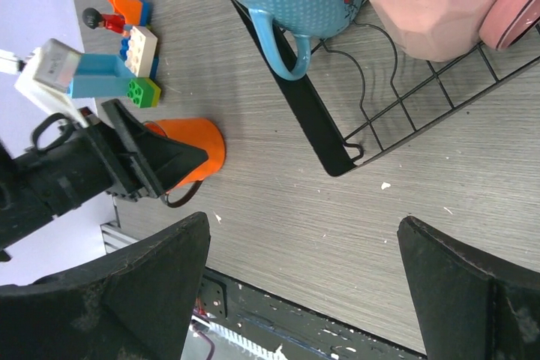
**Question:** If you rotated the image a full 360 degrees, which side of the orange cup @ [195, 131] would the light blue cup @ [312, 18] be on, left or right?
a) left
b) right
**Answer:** b) right

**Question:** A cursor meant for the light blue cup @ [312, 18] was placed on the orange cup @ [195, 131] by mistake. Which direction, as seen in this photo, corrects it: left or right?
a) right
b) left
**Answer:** a) right

